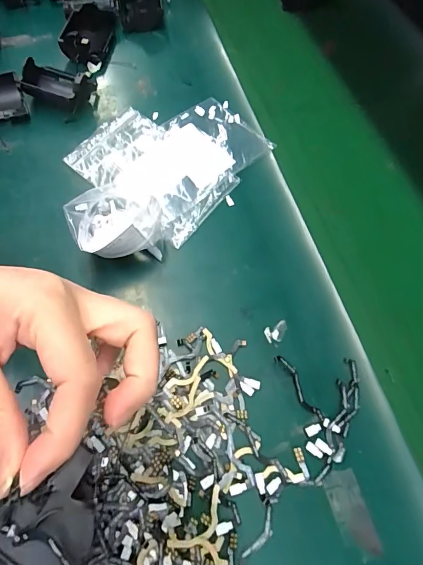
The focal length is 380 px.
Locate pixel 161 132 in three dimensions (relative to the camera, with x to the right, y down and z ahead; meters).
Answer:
(-0.054, -0.161, 0.380)

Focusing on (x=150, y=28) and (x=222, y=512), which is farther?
(x=150, y=28)

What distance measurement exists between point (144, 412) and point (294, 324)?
5.21 inches

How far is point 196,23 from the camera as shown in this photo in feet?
1.49

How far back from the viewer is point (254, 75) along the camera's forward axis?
0.50 m

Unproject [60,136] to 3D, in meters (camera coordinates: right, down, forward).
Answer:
(-0.161, -0.156, 0.365)

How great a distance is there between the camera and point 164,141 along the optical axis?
378 millimetres

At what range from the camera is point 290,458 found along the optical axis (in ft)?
0.96

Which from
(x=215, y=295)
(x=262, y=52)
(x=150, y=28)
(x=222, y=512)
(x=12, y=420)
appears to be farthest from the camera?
(x=262, y=52)

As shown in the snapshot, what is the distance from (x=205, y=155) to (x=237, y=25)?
1.127 feet

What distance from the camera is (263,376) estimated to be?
0.31 meters

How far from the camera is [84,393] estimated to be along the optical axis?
6.02 inches

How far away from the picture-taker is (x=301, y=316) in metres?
0.33

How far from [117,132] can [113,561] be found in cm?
34.1

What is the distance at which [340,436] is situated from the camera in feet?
0.98

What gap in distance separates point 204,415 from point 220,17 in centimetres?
60.2

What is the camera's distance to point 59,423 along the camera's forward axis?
150 mm

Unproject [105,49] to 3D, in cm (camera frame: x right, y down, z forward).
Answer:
(-13.3, -29.3, 42.1)

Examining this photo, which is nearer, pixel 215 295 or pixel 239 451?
pixel 239 451

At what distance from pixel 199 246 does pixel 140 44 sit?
29.9 cm

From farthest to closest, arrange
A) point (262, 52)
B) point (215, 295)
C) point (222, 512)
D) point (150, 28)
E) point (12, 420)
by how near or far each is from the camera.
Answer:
point (262, 52) > point (150, 28) > point (215, 295) > point (222, 512) > point (12, 420)

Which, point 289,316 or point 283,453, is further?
point 289,316

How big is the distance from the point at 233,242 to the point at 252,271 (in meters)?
0.03
